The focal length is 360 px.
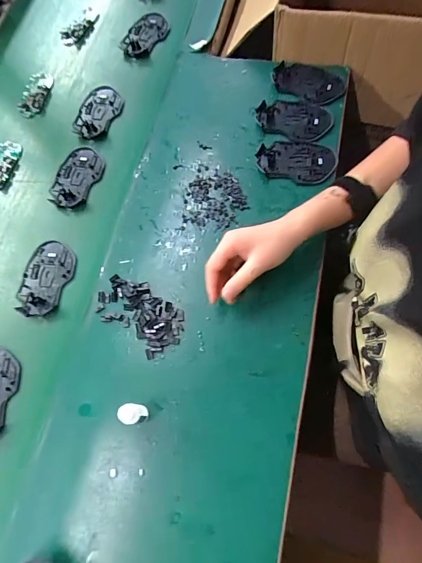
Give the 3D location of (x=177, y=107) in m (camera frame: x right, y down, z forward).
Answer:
(-0.057, -0.293, 0.601)

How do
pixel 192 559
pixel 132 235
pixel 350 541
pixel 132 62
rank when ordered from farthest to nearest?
pixel 350 541
pixel 132 62
pixel 132 235
pixel 192 559

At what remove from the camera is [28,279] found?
523 millimetres

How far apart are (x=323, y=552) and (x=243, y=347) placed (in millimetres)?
875

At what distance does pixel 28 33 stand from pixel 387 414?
0.971 m

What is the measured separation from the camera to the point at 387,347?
321 millimetres

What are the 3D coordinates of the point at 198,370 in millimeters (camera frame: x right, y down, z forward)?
(-16, 112, 451)

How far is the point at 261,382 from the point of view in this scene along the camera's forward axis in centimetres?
44.1

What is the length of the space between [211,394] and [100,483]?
0.531ft

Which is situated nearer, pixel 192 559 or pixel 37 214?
pixel 192 559

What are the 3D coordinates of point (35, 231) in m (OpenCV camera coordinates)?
(-0.269, -0.078, 0.549)

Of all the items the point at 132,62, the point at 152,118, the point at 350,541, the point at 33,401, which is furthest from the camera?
the point at 350,541

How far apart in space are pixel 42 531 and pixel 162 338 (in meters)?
0.248

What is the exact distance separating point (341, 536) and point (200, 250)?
988 millimetres

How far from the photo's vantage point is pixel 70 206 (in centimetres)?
55.6

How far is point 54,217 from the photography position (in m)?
0.558

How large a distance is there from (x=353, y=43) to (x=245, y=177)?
0.275 metres

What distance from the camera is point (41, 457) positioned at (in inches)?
16.71

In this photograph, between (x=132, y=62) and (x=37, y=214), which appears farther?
(x=132, y=62)

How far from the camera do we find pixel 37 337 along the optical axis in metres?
0.481

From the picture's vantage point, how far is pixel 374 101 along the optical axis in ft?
2.156

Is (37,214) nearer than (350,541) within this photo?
Yes

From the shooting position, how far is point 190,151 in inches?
22.51
